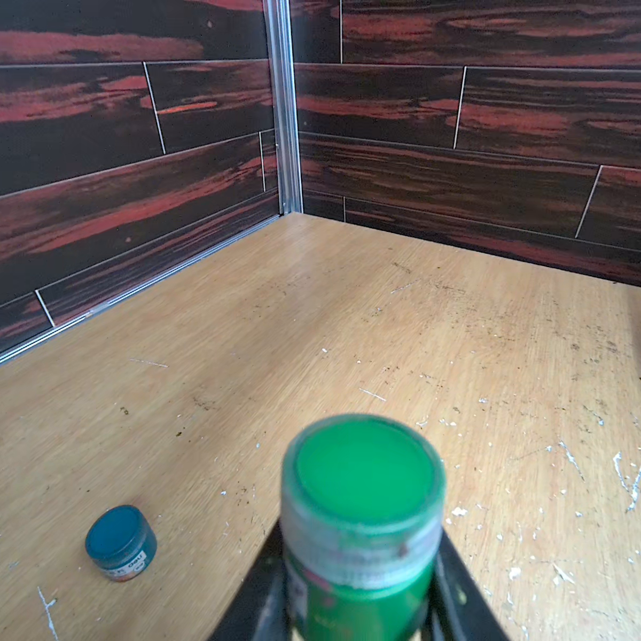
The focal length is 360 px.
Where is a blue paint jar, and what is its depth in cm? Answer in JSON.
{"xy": [122, 539], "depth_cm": 22.6}
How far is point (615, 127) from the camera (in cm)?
51.4
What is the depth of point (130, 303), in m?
0.494
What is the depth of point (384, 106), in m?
0.637
